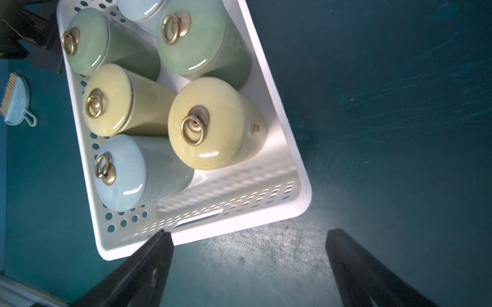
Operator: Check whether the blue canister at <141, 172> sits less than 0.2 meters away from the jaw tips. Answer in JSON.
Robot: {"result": true}
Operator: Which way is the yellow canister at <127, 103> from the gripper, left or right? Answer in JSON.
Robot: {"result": "left"}
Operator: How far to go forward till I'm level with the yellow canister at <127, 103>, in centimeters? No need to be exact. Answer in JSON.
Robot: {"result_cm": 12}
